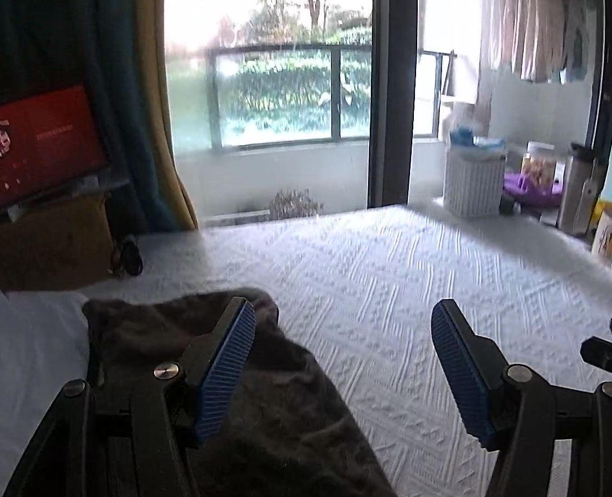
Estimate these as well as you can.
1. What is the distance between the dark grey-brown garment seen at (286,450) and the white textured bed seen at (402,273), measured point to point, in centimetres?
31.3
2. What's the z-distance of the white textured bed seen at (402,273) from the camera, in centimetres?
46.9
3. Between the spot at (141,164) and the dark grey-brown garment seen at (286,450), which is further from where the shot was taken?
spot at (141,164)
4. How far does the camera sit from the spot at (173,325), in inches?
13.6
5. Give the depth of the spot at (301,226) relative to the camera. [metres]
0.607
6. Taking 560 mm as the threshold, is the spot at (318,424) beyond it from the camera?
No
